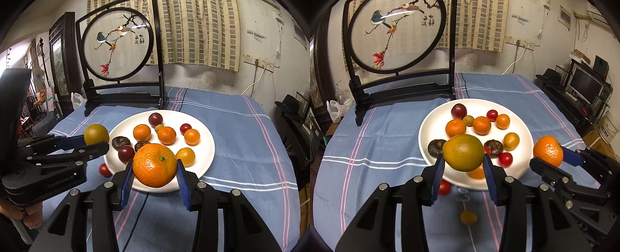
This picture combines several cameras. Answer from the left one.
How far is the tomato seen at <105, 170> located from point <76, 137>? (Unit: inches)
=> 4.2
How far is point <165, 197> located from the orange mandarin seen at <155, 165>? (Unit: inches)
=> 5.3
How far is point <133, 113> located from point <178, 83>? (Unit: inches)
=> 30.1
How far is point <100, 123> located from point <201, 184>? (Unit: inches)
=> 16.1
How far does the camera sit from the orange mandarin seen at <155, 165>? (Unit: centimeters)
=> 9.8
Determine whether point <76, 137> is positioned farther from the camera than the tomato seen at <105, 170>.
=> no
